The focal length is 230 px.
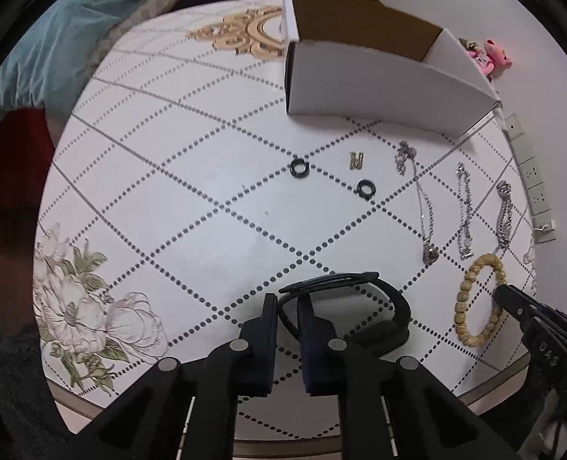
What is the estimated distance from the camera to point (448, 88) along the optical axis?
0.383ft

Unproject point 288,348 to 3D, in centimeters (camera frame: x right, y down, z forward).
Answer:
(0.3, 7.3, 13.1)

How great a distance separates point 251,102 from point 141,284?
6.42 inches

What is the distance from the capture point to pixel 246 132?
0.163m

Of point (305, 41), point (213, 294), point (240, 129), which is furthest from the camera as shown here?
point (240, 129)

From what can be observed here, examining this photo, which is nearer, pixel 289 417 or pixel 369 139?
pixel 289 417

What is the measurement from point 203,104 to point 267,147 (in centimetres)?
7.4

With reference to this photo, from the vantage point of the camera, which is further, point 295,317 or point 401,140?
point 401,140

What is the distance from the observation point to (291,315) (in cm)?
13.6

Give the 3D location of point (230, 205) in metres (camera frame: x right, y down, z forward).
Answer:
(-0.035, -0.016, 0.150)

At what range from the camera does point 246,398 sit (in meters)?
0.121

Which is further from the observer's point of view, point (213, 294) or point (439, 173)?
point (439, 173)

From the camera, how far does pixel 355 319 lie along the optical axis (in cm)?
13.6

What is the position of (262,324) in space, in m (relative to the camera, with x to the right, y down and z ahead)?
(-0.009, 0.039, 0.090)

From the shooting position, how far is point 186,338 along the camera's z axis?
12.9 cm

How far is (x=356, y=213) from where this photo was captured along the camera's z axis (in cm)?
15.2

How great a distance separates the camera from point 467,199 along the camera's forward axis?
16.1 centimetres

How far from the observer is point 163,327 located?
0.129 metres

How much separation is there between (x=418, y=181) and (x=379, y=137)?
0.048 meters

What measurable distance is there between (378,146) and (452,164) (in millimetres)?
81

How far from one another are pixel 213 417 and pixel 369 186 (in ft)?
0.524

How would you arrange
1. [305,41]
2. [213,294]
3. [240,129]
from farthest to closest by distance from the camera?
[240,129] → [213,294] → [305,41]

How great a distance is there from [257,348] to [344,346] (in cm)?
3.1
